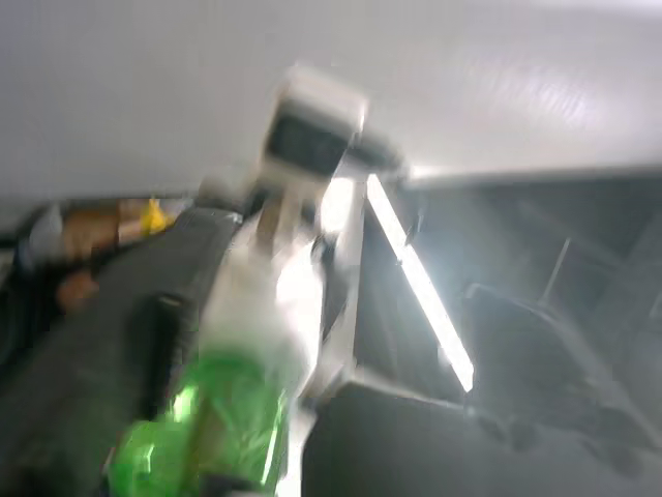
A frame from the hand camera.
Q: How far is pixel (193, 262) from me, looking through this camera? In m, please. Round it. Number only.
A: 0.07
Q: How far is pixel (103, 387) from me, looking through this camera? In m, please. Round it. Number only.
A: 0.05
Q: How far is pixel (170, 280) from me, looking through this camera? In m, please. Round it. Number only.
A: 0.06
Q: How far is pixel (162, 264) from me, looking through this camera? In m, please. Round it. Number only.
A: 0.07
